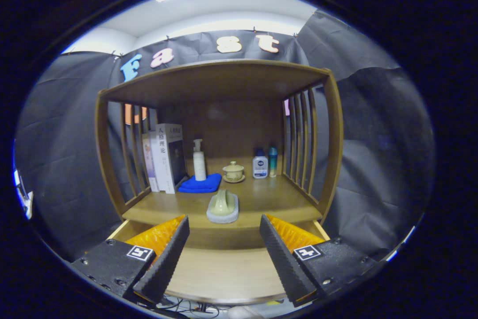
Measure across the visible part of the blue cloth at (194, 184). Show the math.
Actual span ≈ 14.4 cm
Opposite edges: (180, 186), (220, 182)
Span in pixels = sqrt((220 - 180)^2 + (186 - 182)^2) = 40 px
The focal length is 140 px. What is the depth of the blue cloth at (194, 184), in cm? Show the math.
Depth = focal length * actual span / span in pixels = 140 * 14.4 / 40 = 50.4 cm
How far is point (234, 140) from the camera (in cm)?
57.4
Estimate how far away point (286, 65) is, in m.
0.211
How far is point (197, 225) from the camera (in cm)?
28.4
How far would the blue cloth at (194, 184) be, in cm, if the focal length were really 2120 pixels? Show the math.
Depth = focal length * actual span / span in pixels = 2120 * 14.4 / 40 = 763.2 cm
